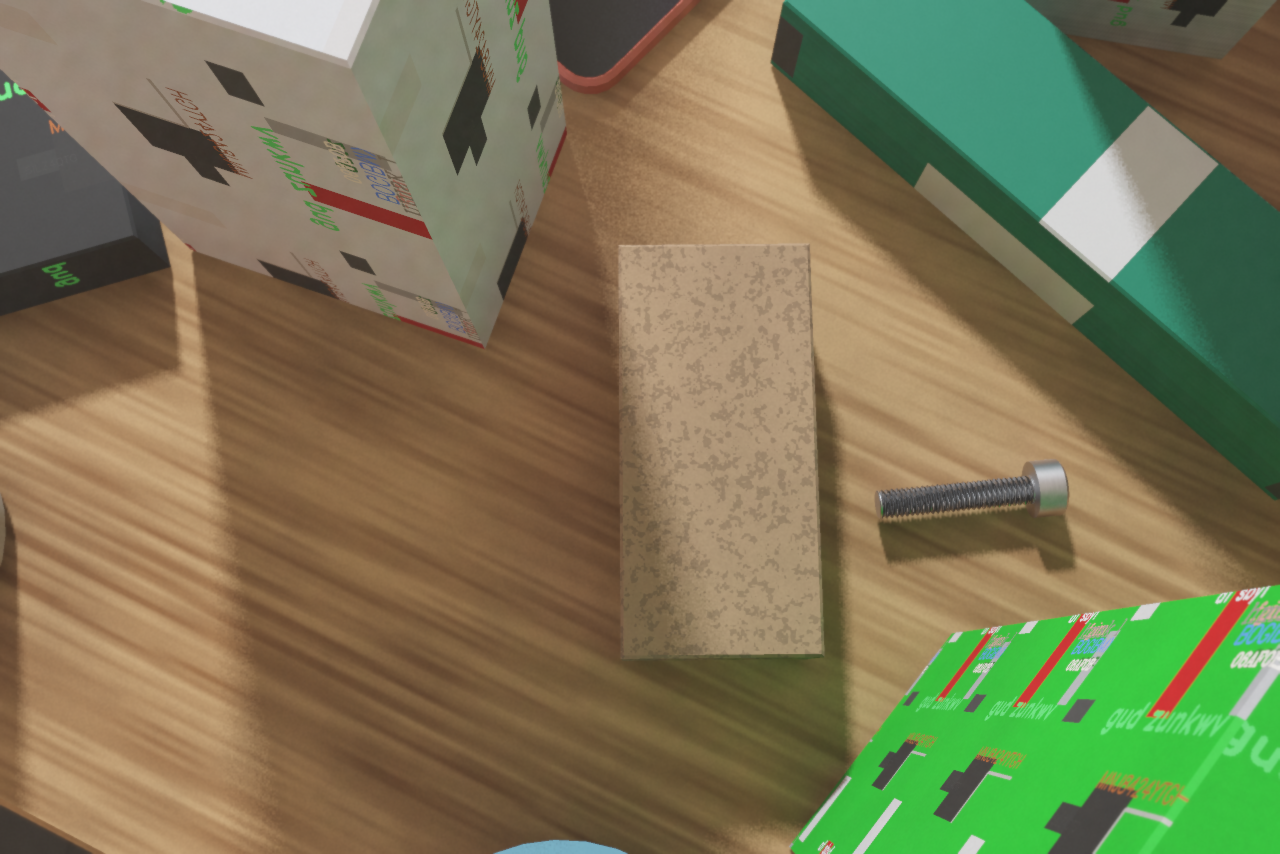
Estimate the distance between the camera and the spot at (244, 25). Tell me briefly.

Estimated at 19.3 centimetres.

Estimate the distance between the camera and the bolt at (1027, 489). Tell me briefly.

Estimated at 33.9 centimetres.

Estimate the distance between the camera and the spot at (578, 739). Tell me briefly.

Estimated at 33.7 centimetres.

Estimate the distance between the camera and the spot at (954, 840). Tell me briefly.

Estimated at 21.1 centimetres.

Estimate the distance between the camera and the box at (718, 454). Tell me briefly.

Estimated at 31.7 centimetres.

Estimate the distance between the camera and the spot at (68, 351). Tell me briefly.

Estimated at 35.8 centimetres.

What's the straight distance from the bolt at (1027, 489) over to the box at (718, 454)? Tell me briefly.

I get 8.7 centimetres.

